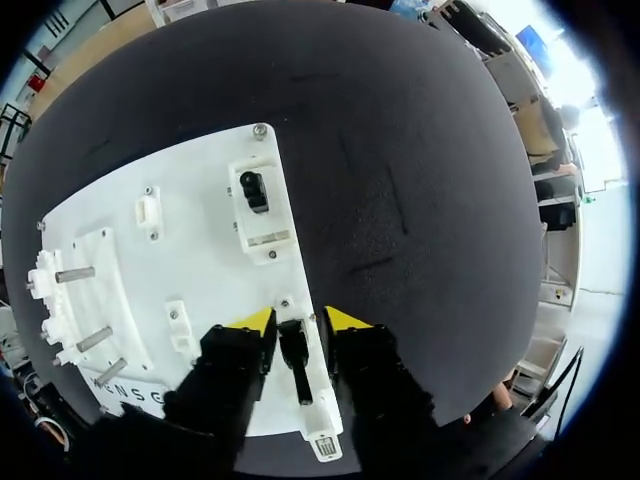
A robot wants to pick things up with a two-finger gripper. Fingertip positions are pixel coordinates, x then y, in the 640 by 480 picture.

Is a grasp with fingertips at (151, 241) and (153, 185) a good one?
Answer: Yes

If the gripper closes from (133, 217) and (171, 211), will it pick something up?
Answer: Yes

